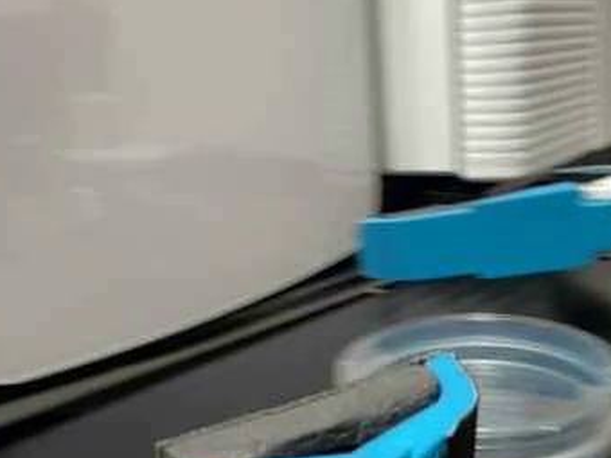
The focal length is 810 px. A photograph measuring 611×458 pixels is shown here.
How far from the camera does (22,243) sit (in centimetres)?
30.3

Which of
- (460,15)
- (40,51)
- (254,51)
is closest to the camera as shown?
(40,51)

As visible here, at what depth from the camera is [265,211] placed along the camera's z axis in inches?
15.79

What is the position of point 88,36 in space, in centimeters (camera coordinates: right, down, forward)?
(-8.1, -7.2, 31.5)

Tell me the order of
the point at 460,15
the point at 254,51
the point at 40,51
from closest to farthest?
1. the point at 40,51
2. the point at 254,51
3. the point at 460,15

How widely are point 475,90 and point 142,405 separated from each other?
269mm

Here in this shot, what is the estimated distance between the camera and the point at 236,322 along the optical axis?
404 mm

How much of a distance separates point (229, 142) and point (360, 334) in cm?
10.8

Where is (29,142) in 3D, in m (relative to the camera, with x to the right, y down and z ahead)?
(-0.100, -0.031, 0.302)

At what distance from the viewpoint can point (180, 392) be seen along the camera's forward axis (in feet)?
1.022

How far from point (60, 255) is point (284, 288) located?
138mm

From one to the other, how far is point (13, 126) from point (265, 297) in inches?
6.31

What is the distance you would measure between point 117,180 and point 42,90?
4.6cm

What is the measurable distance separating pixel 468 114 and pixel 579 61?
0.332 feet

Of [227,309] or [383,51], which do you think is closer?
[227,309]

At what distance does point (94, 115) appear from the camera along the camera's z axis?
321mm

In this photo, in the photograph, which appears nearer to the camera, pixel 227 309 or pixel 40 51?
pixel 40 51

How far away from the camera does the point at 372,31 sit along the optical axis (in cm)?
47.2

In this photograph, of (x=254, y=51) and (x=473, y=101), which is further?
(x=473, y=101)

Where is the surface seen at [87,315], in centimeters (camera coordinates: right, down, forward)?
(-8.7, 3.5, 32.6)

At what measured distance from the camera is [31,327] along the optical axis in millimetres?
309

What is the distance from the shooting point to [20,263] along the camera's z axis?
303 mm

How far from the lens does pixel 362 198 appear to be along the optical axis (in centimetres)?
46.7
